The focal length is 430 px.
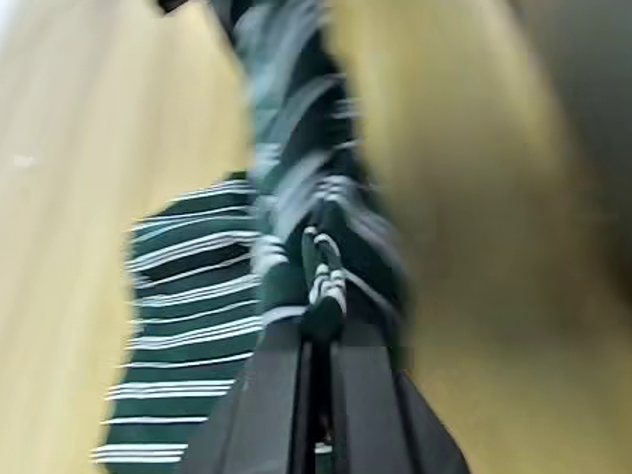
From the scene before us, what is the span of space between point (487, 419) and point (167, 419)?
171 mm

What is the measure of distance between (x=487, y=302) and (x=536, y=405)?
0.167ft

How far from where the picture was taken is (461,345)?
0.646 feet

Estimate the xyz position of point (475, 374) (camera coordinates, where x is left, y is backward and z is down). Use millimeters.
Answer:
(-71, -187, 61)

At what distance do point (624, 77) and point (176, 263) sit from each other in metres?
0.256

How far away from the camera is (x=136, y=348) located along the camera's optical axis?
0.274m

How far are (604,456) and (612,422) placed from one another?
1.3 centimetres

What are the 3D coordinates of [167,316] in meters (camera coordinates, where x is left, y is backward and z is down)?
(0.096, -0.271, 0.051)

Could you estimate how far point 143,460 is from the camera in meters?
0.236

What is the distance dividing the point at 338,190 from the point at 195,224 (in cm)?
20.0

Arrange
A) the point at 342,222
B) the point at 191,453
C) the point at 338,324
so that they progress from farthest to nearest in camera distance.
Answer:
the point at 342,222 > the point at 338,324 > the point at 191,453

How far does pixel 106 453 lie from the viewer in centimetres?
25.2

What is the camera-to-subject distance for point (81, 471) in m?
0.256

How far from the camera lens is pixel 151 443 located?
23.6cm

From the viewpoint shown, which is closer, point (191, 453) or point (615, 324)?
point (191, 453)

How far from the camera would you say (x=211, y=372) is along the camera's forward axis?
9.27 inches

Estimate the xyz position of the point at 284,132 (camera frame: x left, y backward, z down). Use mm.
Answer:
(10, -137, -32)

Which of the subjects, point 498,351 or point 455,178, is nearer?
point 498,351

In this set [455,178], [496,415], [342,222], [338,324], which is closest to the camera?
[338,324]

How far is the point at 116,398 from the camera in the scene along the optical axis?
0.266 m

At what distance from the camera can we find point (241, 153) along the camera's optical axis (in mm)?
347

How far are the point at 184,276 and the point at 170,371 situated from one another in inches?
2.48

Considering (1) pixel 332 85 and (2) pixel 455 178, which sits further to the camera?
(2) pixel 455 178
